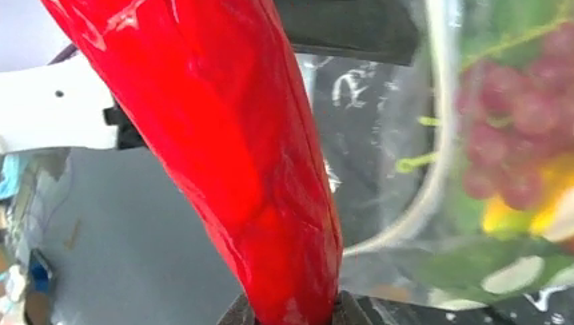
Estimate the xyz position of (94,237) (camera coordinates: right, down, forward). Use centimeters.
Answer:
(-26.1, 10.2, 78.3)

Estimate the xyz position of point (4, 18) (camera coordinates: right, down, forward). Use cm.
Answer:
(-33.6, -17.0, 71.8)

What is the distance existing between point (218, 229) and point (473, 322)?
14.17 inches

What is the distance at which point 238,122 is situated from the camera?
9.4 centimetres

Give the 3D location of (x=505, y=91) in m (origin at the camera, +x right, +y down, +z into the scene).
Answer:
(0.090, -0.029, 0.239)

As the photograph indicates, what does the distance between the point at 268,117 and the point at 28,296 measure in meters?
0.921

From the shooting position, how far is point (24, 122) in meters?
0.437

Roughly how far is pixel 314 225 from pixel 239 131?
27mm

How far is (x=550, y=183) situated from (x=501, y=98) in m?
0.046

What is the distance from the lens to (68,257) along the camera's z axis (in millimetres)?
833

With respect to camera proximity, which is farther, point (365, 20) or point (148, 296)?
point (148, 296)

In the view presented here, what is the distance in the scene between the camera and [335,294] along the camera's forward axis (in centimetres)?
12.9

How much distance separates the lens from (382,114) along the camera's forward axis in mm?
468

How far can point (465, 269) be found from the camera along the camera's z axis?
0.867ft

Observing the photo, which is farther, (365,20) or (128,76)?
(365,20)

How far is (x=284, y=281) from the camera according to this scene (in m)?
0.113

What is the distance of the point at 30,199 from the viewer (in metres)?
0.908

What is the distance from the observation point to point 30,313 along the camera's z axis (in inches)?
35.44

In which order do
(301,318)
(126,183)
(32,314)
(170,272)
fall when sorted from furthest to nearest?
(32,314) → (126,183) → (170,272) → (301,318)

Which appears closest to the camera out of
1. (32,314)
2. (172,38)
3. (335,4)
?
(172,38)

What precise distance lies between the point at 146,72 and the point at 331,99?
42.2 cm

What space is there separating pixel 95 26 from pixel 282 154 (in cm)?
3.5

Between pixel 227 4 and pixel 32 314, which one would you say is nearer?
pixel 227 4
